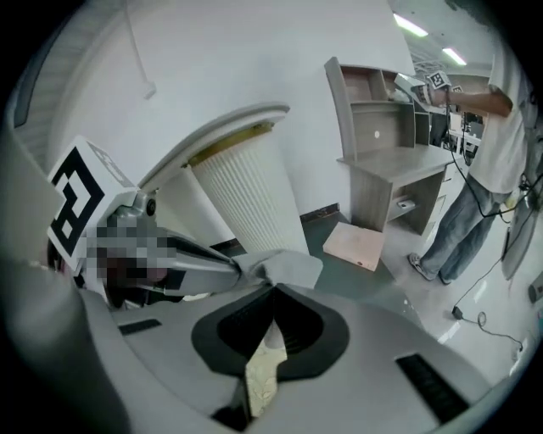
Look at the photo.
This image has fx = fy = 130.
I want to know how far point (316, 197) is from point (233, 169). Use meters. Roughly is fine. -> About 0.76 meters
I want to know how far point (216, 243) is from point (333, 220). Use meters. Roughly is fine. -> About 1.01 meters
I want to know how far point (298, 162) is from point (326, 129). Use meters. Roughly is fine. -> About 0.28 meters
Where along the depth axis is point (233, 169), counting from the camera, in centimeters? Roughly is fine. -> About 29 centimeters
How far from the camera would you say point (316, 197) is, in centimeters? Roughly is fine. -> About 93 centimeters
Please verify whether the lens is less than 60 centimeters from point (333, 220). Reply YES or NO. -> NO
